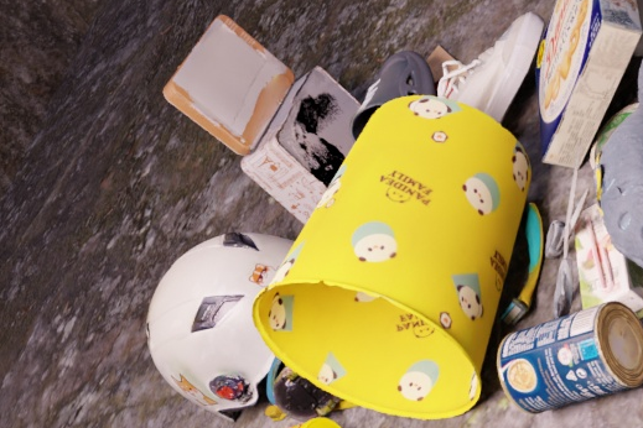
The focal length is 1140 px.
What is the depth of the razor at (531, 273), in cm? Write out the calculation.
Opposite edges: (537, 206), (511, 325)
Actual size across the view ~ 12.1 cm
Size in pixels = sqrt((537 - 511)**2 + (325 - 206)**2) = 122 px
Depth = focal length * actual size / size in pixels = 1140 * 12.1 / 122 = 113.1 cm
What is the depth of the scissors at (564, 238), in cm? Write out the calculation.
Opposite edges: (580, 166), (554, 316)
Actual size across the view ~ 14.0 cm
Size in pixels = sqrt((580 - 554)**2 + (316 - 166)**2) = 152 px
Depth = focal length * actual size / size in pixels = 1140 * 14.0 / 152 = 105.0 cm
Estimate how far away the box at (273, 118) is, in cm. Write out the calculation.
Opposite edges: (196, 43), (338, 168)
Actual size across the view ~ 24.3 cm
Size in pixels = sqrt((338 - 196)**2 + (168 - 43)**2) = 189 px
Depth = focal length * actual size / size in pixels = 1140 * 24.3 / 189 = 146.6 cm
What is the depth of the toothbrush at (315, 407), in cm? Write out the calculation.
Opposite edges: (266, 415), (351, 403)
Actual size across the view ~ 9.8 cm
Size in pixels = sqrt((351 - 266)**2 + (415 - 403)**2) = 86 px
Depth = focal length * actual size / size in pixels = 1140 * 9.8 / 86 = 129.9 cm
